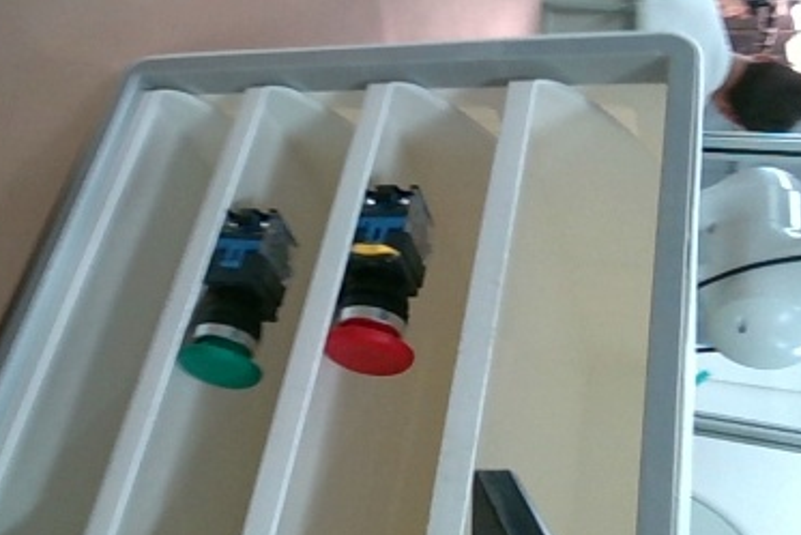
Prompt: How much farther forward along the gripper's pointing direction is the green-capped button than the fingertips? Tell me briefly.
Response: Roughly 19.5 centimetres.

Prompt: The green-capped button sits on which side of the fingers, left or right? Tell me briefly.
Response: Should be left.

